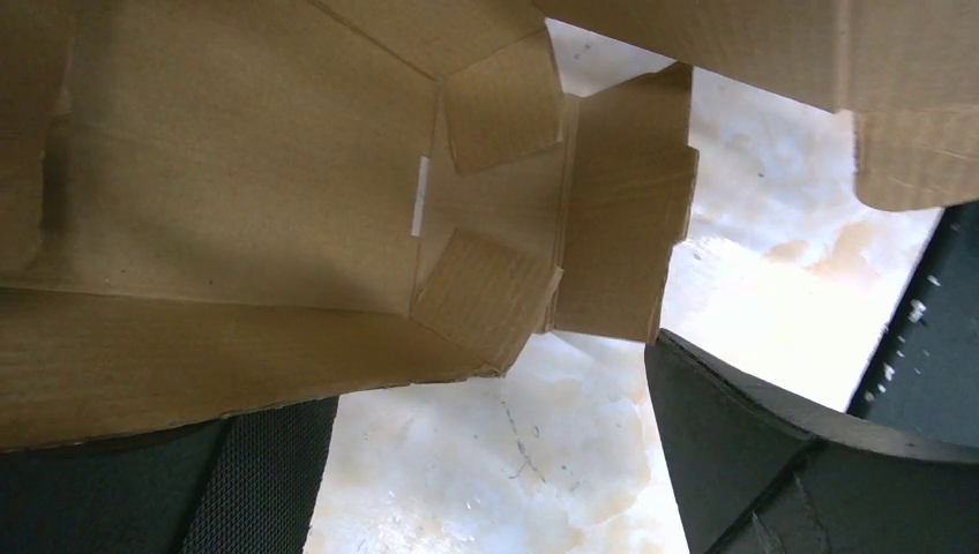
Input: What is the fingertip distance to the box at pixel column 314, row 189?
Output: Close to 2.7 inches.
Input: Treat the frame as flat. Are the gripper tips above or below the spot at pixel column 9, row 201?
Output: In the frame, the gripper tips are below the spot at pixel column 9, row 201.
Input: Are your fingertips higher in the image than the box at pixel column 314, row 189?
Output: No.
